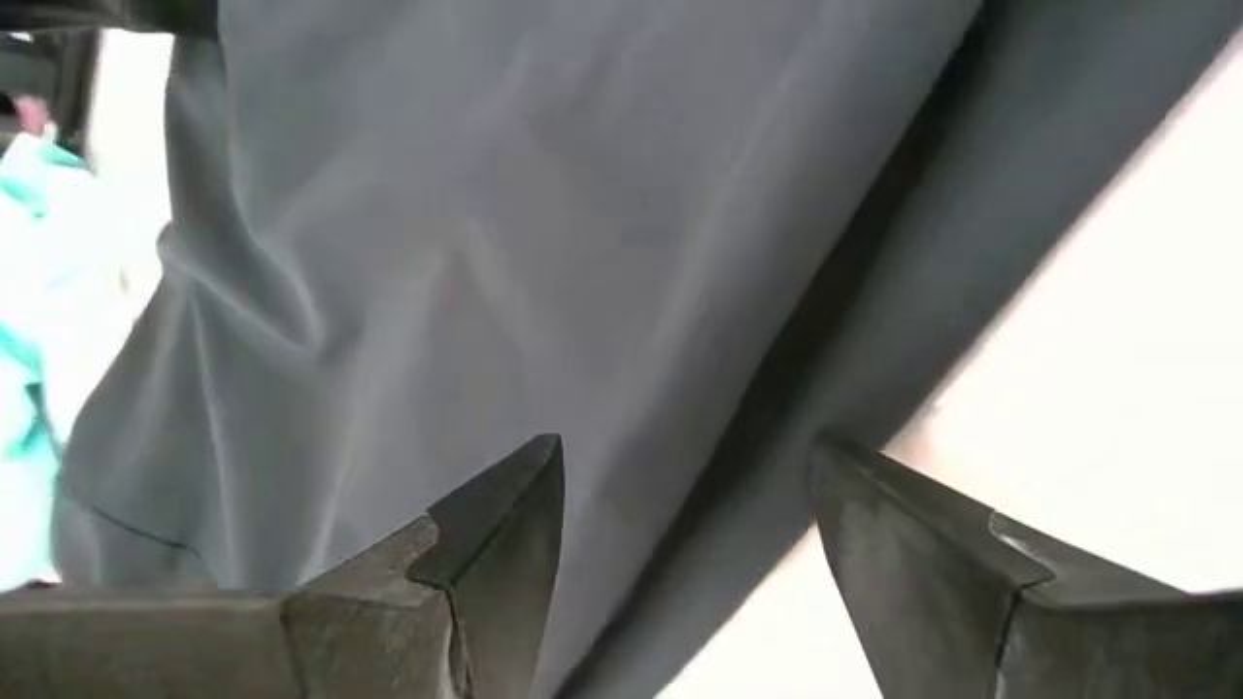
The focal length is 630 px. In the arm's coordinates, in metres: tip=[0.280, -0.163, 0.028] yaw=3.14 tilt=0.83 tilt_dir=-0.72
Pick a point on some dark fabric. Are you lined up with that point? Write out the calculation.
Dark fabric: at (519, 195)
Spot straight below the gripper: (744, 463)
Error right in the picture ≈ -0.050 m
Error up in the picture ≈ 0.065 m
Picture right, in the arm's axes = (cos(yaw), sin(yaw)) = (cos(3.14), sin(3.14)) = (-1.000, 0.002)
Picture up, in the arm's axes = (-sin(yaw), cos(yaw)) = (-0.002, -1.000)
Move = error right × picture right + error up × picture up = -0.050 × (-1.000, 0.002) + 0.065 × (-0.002, -1.000) = (0.050, -0.065) m
Goal = tip + move = (0.280, -0.163) + (0.050, -0.065) = (0.330, -0.228) m
Length of the move = √(0.050² + (-0.065)²) = 0.082 m
Lined up (within 0.02 m)? 0.082 ≥ 0.02, so no
